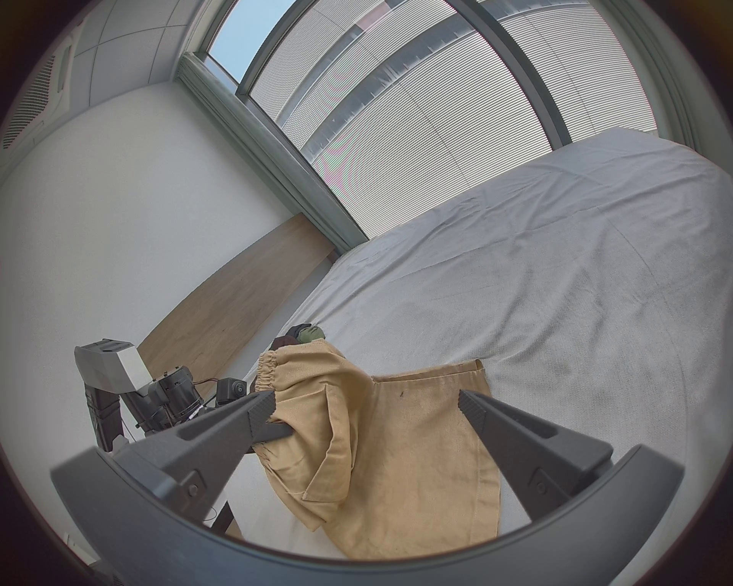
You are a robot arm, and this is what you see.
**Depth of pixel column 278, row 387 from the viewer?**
~179 millimetres.

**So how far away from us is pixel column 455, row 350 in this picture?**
~290 millimetres.

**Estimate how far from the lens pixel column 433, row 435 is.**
~212 millimetres.

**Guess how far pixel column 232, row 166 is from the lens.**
~1142 millimetres.

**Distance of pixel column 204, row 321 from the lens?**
~815 millimetres.

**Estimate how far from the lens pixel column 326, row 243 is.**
~1481 millimetres.

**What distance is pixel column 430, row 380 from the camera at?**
~261 millimetres.

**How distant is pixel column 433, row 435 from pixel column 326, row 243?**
~1440 millimetres.

